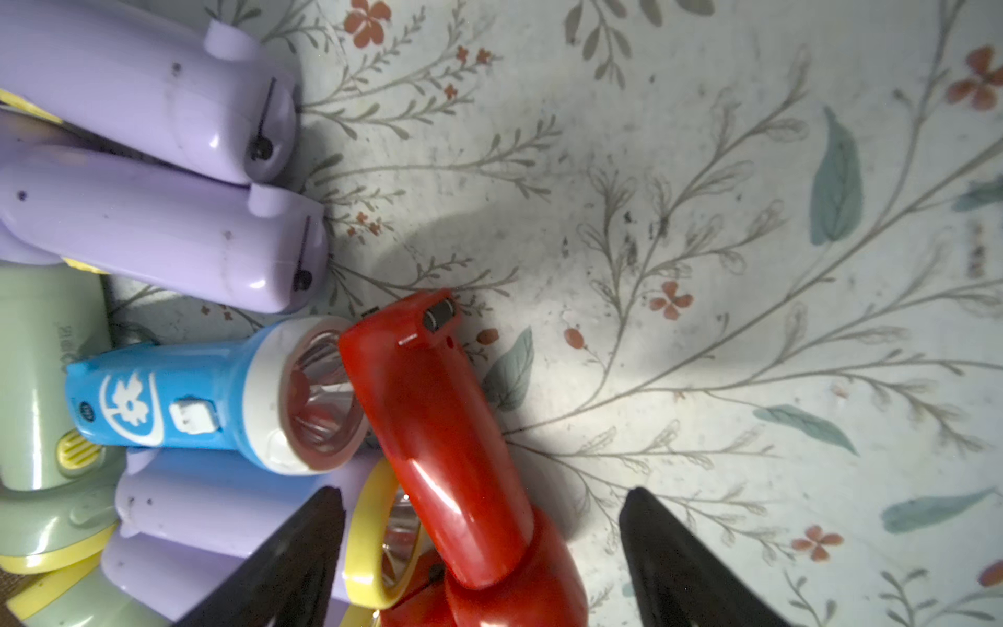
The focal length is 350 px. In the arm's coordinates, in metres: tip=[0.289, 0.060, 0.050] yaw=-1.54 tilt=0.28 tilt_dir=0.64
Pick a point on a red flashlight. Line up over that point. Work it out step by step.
Red flashlight: pixel (434, 424)
Spot straight below the gripper: (495, 473)
Gap right in the image ≈ -0.018 m
Gap up in the image ≈ 0.017 m
Image right, in the arm's axes = (cos(yaw), sin(yaw)) = (cos(-1.54), sin(-1.54)) = (0.031, -1.000)
Image up, in the arm's axes = (-sin(yaw), cos(yaw)) = (1.000, 0.031)
Move = gap right * image right + gap up * image up = -0.018 * (0.031, -1.000) + 0.017 * (1.000, 0.031) = (0.016, 0.019) m
New position = tip + move = (0.289, 0.060) + (0.016, 0.019) = (0.305, 0.079) m
Distance to move = sqrt(0.016^2 + 0.019^2) = 0.025 m
Lined up already (within 0.02 m)? 0.025 >= 0.02, so no
